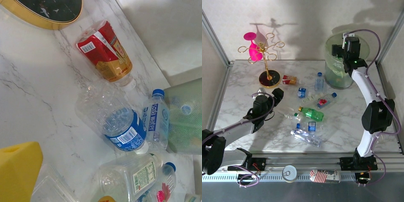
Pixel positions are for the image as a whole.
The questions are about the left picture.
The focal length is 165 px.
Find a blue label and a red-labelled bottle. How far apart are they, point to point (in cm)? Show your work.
Blue label: pixel (134, 138), depth ≈ 26.1 cm
Red-labelled bottle: pixel (104, 52), depth ≈ 26.0 cm
Difference in the image plane ≈ 14.3 cm
Depth difference = 26.1 − 26.0 = 0.1 cm
Straight-line distance = √(difference in the image plane² + depth difference²) = √(14.3² + 0.1²) = 14.3 cm
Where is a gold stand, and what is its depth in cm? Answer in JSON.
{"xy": [43, 10], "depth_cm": 21.2}
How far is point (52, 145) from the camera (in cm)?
20.6
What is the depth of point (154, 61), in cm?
57.0
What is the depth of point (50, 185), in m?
0.194
